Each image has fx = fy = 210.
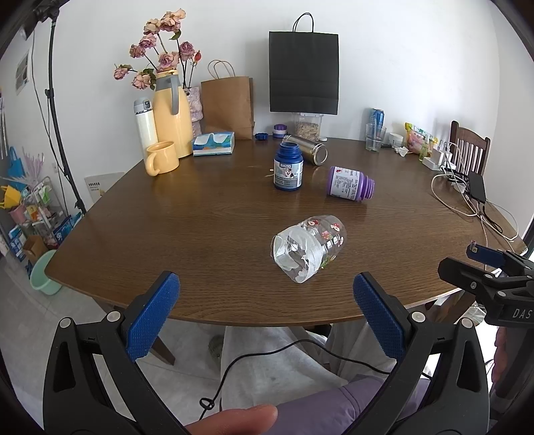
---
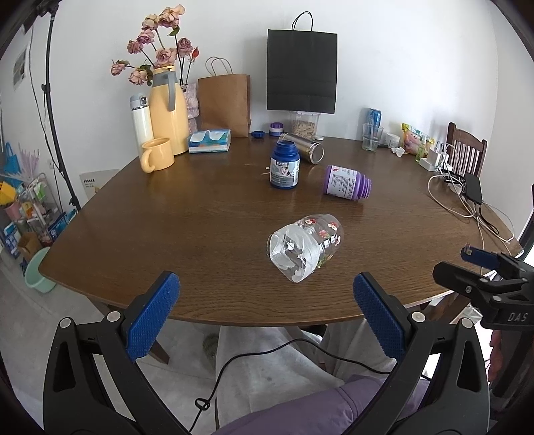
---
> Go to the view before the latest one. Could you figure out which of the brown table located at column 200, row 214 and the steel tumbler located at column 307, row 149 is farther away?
the steel tumbler
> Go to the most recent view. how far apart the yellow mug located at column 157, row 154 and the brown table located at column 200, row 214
28.1 cm
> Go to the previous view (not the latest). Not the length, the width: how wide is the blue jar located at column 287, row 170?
6.2 cm
